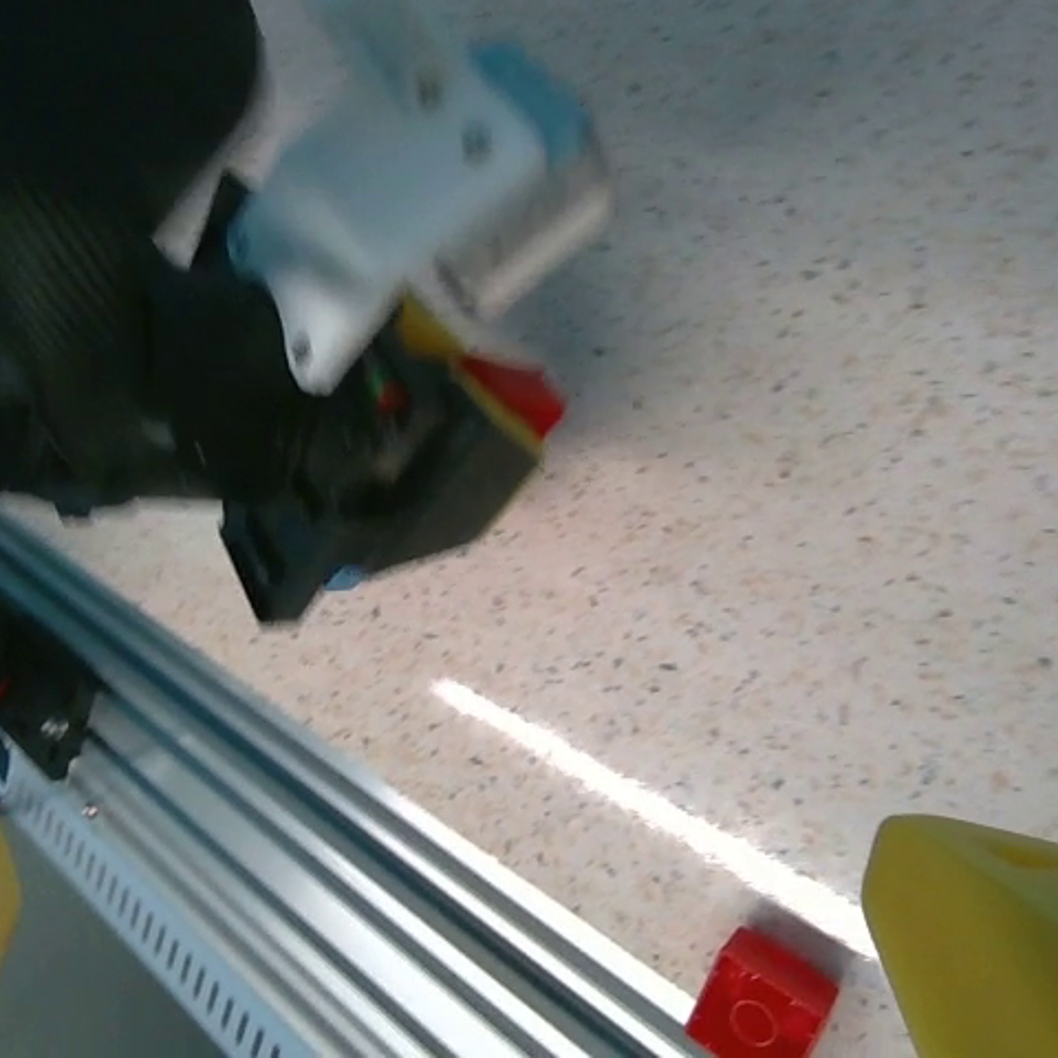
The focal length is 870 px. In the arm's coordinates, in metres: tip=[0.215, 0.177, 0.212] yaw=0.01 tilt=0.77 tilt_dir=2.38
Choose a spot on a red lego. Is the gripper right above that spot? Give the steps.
Red lego: pixel (765, 1003)
Where the gripper would land: (822, 677)
Offset right in the image ~ -0.013 m
Offset up in the image ~ -0.092 m
Image right, in the arm's axes = (cos(yaw), sin(yaw)) = (cos(0.01), sin(0.01)) = (1.000, 0.010)
Image up, in the arm's axes = (-sin(yaw), cos(yaw)) = (-0.010, 1.000)
Move = offset right * image right + offset up * image up = -0.013 * (1.000, 0.010) + (-0.092) * (-0.010, 1.000) = (-0.012, -0.092) m
Goal = tip + move = (0.215, 0.177) + (-0.012, -0.092) = (0.203, 0.085) m
Length of the move = sqrt((-0.012)**2 + (-0.092)**2) = 0.093 m
Lined up (within 0.02 m)? 0.093 >= 0.02, so no
